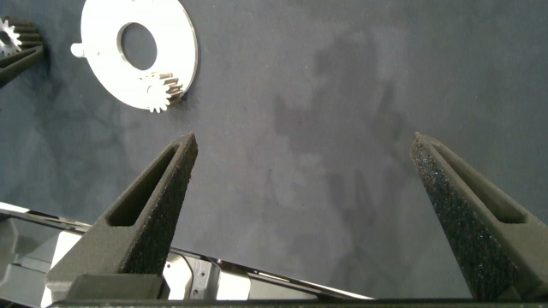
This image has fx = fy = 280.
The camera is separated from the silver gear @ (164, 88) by 11.1 inches.
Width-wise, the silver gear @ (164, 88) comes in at 1.4 inches.
